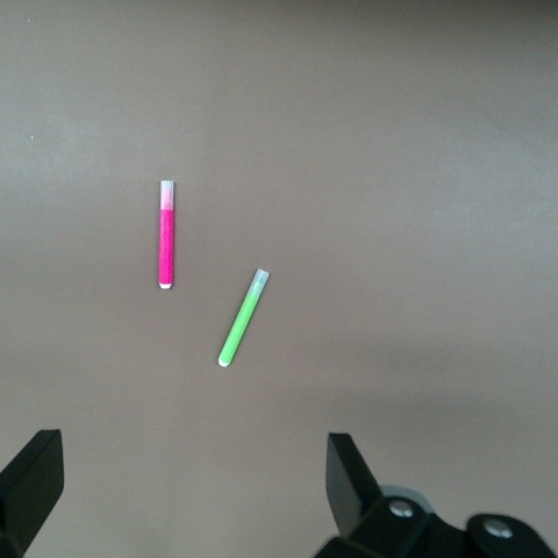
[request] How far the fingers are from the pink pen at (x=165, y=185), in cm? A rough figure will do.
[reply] 43cm
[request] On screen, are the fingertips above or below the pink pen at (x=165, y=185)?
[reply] below
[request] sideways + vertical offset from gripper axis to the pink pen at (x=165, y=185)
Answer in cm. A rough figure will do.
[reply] left 6cm and up 13cm
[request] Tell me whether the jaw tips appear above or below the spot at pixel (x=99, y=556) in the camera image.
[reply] above
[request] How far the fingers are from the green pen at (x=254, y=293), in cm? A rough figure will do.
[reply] 40cm
